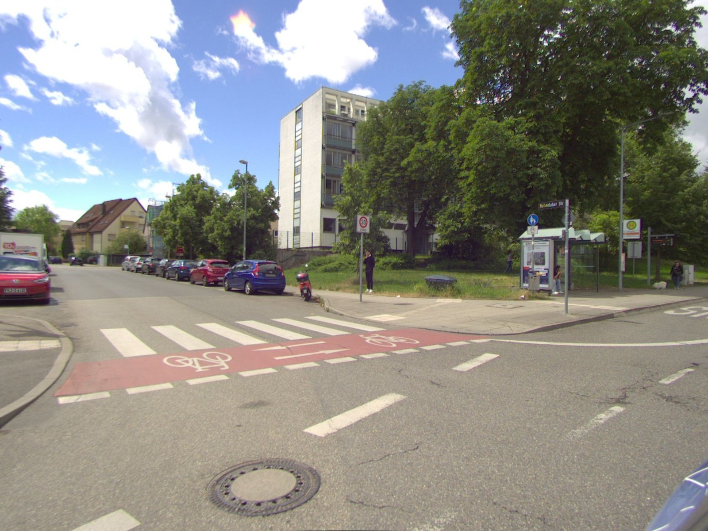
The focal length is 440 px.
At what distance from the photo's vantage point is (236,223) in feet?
131

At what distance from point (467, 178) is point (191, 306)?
18276 millimetres

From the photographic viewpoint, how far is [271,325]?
1024 cm

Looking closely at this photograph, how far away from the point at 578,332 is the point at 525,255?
29.5 ft

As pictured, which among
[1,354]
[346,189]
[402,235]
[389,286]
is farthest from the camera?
[402,235]

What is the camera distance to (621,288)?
72.3 ft

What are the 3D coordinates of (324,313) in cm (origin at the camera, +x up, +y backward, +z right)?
(-134, -1265, -85)

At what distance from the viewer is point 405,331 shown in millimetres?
9546

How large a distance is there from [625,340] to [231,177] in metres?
38.8

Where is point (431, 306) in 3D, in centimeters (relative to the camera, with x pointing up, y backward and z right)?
(-124, -1371, 239)

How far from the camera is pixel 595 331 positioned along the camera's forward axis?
33.7 ft

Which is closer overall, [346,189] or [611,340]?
[611,340]

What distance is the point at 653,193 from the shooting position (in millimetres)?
29933

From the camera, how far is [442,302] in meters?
14.8

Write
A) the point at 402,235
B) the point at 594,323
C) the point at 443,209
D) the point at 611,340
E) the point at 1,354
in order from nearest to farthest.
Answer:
the point at 1,354 < the point at 611,340 < the point at 594,323 < the point at 443,209 < the point at 402,235

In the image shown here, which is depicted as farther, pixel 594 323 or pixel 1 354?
pixel 594 323

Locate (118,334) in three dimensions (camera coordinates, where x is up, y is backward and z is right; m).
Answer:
(-1.31, -8.66, -4.69)

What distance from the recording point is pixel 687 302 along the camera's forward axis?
1684 centimetres

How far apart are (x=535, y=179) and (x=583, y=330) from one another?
1471 cm

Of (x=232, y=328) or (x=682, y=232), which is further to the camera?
(x=682, y=232)

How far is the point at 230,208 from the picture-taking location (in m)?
41.3

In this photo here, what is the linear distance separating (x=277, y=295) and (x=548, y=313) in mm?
10264

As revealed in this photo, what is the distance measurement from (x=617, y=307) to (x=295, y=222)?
42287 millimetres
